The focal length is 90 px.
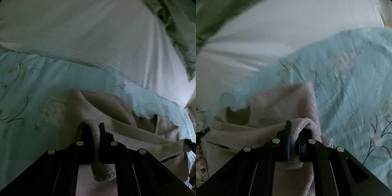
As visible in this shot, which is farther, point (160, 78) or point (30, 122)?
point (160, 78)

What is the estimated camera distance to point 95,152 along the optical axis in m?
0.079

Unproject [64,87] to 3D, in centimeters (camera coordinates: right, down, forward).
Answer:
(-7.7, -2.5, 20.9)

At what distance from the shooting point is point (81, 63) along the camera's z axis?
0.909ft

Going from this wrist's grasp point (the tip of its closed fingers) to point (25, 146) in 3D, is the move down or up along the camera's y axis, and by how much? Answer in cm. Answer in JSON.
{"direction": "down", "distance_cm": 4.1}

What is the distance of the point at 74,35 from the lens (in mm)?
210

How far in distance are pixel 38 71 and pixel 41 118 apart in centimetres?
12.7

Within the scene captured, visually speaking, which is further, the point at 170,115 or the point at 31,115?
the point at 170,115

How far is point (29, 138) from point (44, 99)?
0.286ft

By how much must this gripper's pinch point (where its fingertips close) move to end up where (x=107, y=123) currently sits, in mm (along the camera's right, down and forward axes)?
(25, 16, 70)

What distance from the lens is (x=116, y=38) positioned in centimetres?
22.8

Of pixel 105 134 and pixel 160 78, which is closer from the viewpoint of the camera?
pixel 105 134

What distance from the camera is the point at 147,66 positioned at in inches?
12.10

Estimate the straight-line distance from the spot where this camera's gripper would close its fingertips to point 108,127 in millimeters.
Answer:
75

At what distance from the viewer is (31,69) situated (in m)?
0.189

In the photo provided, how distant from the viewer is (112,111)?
0.711ft

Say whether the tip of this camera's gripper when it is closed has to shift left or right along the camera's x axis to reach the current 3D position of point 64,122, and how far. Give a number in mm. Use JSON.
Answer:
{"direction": "left", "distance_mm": 61}

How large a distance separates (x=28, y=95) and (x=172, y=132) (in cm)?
49.3

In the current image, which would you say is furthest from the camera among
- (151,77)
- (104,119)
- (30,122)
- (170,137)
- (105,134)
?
(151,77)

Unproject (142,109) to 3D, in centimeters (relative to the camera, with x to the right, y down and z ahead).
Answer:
(15.2, 3.6, 29.3)

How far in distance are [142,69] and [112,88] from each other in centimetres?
15.5

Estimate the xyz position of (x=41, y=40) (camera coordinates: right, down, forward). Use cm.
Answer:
(-16.6, -17.2, 19.9)

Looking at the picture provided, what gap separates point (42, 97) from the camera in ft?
0.560

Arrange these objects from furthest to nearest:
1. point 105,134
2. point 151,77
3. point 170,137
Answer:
point 151,77 > point 170,137 > point 105,134

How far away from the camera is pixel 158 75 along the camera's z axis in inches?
13.51

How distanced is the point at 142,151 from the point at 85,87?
197 millimetres

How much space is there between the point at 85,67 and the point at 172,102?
60.1 centimetres
